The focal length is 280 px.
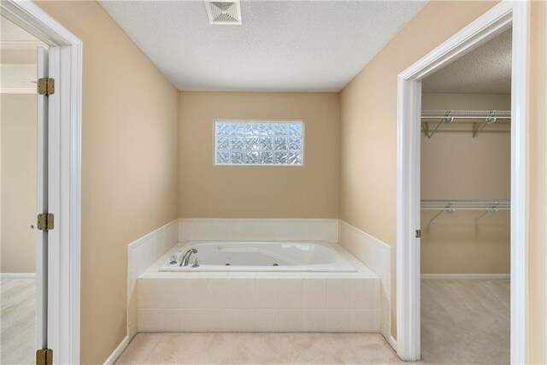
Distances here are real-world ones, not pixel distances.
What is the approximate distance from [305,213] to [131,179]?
212 cm

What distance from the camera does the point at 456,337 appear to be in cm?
225

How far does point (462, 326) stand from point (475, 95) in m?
2.78

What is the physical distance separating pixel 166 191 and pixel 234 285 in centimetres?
138

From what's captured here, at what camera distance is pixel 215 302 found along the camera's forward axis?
7.61 feet

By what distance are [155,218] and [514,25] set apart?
286cm

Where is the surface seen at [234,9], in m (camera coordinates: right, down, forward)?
(-0.24, -1.07, 1.72)

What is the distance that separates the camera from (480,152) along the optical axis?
3.50 m

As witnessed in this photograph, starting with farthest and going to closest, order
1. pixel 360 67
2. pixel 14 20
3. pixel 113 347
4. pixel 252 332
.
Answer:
pixel 360 67 > pixel 252 332 > pixel 113 347 > pixel 14 20

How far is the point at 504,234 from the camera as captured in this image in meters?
3.52

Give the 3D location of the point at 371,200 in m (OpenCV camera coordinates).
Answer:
(0.90, 0.16, 2.55)

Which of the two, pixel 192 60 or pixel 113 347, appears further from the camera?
pixel 192 60

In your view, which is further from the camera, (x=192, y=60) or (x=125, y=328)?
(x=192, y=60)

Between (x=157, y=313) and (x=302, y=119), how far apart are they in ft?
8.69

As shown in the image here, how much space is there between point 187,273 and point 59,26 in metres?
1.88

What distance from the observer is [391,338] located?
213cm

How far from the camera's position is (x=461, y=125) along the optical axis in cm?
349

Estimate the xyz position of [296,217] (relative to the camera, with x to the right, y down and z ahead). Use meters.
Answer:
(0.29, 0.45, 3.60)

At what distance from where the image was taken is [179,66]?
8.91ft

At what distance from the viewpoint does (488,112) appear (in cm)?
337

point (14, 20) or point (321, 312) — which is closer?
point (14, 20)

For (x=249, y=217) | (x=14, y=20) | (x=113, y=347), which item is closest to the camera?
(x=14, y=20)

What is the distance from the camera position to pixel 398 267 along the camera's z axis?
2.01 m
